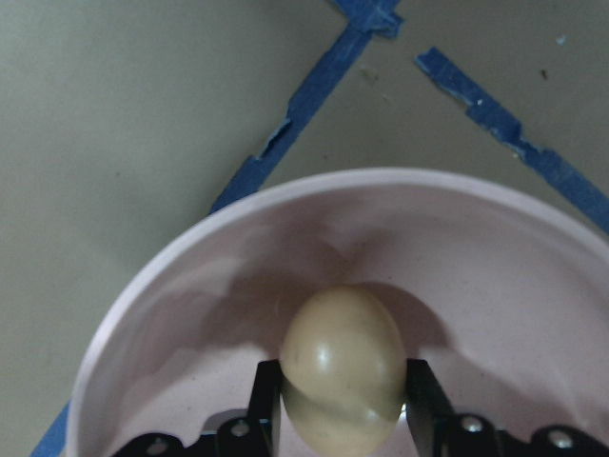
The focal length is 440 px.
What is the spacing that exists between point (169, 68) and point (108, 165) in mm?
42

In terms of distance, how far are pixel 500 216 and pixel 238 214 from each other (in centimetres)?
6.1

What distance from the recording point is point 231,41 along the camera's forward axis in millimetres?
151

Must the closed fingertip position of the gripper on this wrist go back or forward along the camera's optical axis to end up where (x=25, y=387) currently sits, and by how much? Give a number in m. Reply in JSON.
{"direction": "forward", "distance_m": 0.019}

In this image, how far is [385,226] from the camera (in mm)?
141

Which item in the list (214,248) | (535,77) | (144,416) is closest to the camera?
(214,248)

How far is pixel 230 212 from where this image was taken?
3.64 inches

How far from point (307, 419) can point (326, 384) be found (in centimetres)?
1.4

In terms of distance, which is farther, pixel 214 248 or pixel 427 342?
pixel 427 342

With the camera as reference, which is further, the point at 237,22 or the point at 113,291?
the point at 113,291

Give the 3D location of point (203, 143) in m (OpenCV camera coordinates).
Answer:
(-0.037, -0.031, 0.159)

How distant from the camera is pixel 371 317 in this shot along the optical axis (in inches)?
5.38

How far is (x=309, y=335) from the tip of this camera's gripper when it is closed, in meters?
0.036

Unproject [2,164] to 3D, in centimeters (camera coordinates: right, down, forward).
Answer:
(-11.1, -2.4, 16.1)

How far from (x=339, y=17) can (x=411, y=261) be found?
87 millimetres

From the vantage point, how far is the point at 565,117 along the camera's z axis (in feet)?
0.508

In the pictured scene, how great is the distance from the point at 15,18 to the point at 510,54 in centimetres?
17.0

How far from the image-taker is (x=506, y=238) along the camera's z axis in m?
0.119

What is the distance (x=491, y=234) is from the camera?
122mm

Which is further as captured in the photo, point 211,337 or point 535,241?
point 211,337

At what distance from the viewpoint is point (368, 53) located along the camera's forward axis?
15.2 cm

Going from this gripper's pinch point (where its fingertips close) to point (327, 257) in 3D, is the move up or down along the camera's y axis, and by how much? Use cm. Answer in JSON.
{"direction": "up", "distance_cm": 4.8}

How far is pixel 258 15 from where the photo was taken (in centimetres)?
15.0

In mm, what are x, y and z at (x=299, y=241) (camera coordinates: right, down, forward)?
(-3, 4, 142)

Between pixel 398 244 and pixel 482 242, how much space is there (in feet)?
0.093

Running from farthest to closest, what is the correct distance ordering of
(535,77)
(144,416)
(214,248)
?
(535,77)
(144,416)
(214,248)

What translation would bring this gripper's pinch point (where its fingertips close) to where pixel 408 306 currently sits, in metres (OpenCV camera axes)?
(0.025, -0.030, 0.001)
